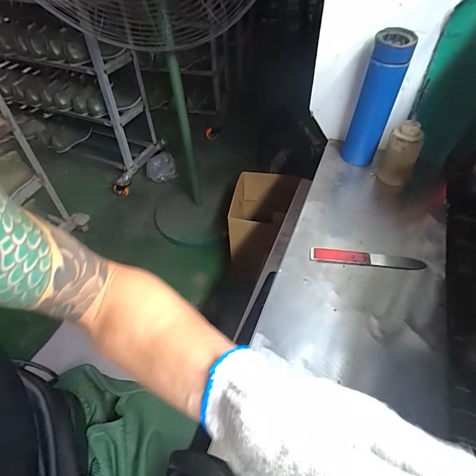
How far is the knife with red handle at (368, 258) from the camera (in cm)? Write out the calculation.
Edge pixels: (309, 253), (426, 265)
Physical span ≈ 17.9 cm
Span in pixels = √((426 − 309)² + (265 − 253)²) = 118 px
Focal length ≈ 340 px
Depth = focal length × physical span ÷ span in pixels = 340 × 17.9 ÷ 118 = 51.6 cm
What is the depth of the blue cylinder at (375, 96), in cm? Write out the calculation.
Edge pixels: (400, 27), (350, 164)
Physical span ≈ 26.2 cm
Span in pixels = √((400 − 350)² + (164 − 27)²) = 146 px
Depth = focal length × physical span ÷ span in pixels = 340 × 26.2 ÷ 146 = 61.0 cm
